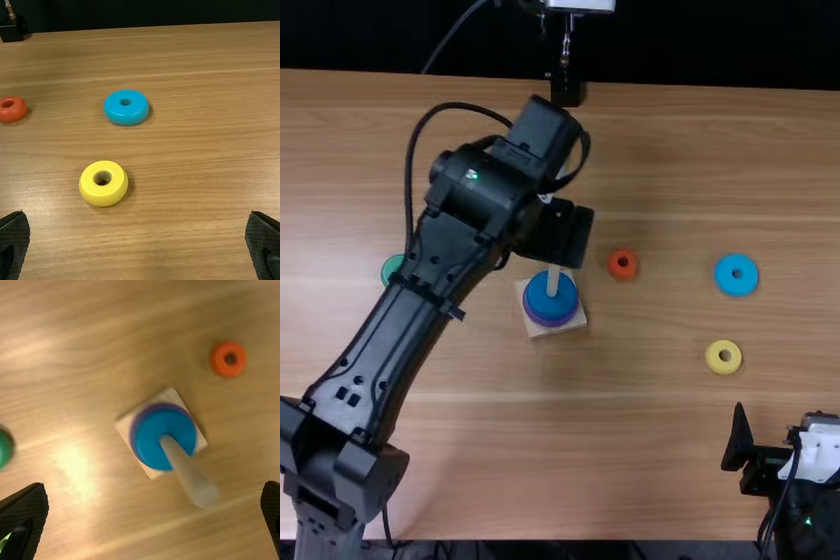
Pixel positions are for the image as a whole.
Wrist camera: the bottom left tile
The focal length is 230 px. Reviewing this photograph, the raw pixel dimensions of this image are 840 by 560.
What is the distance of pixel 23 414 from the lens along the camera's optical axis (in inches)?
11.23

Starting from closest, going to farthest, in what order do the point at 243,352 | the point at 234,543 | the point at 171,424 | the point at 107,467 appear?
1. the point at 171,424
2. the point at 243,352
3. the point at 107,467
4. the point at 234,543

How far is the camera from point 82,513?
1.000 ft

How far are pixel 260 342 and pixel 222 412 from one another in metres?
0.10

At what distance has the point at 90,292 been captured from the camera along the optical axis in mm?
269

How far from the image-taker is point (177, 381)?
28.7 cm

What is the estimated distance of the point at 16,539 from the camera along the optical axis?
6.8 centimetres

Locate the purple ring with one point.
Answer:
[133,434]

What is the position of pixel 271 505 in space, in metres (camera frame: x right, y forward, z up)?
(0.044, 0.073, -0.029)

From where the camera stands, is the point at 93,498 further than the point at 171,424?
Yes

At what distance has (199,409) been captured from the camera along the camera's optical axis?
11.54 inches

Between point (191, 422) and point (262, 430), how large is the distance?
0.437ft

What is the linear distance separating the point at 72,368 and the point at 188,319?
6.10 inches

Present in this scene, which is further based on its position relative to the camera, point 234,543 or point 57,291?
point 234,543

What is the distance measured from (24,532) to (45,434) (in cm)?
23.5

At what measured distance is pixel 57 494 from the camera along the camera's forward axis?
0.985 feet

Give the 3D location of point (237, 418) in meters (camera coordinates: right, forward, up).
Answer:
(0.129, 0.297, 0.003)

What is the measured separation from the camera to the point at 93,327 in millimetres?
275
